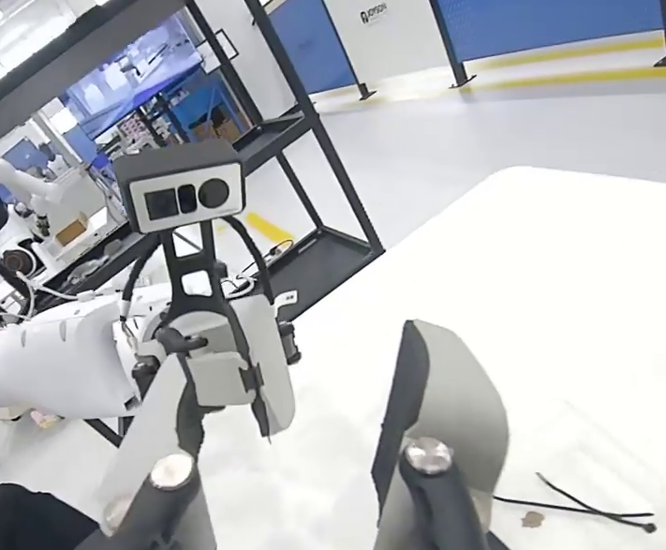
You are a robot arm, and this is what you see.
Input: The point at (448,68) and the point at (510,399): which one is nearer to the camera? Answer in a sentence.
Output: Between the point at (448,68) and the point at (510,399), the lens is nearest to the point at (510,399).
Input: What depth would a depth sensor at the camera report for the point at (611,494) in inches? Answer in a sentence.
Output: Measured from the camera, the point at (611,494) is 11 inches away.
Input: Tell me which of the point at (391,342) and the point at (140,59) is more distant from the lens. Answer in a sentence.
Output: Seen from the camera, of the point at (391,342) and the point at (140,59) the further one is the point at (140,59).
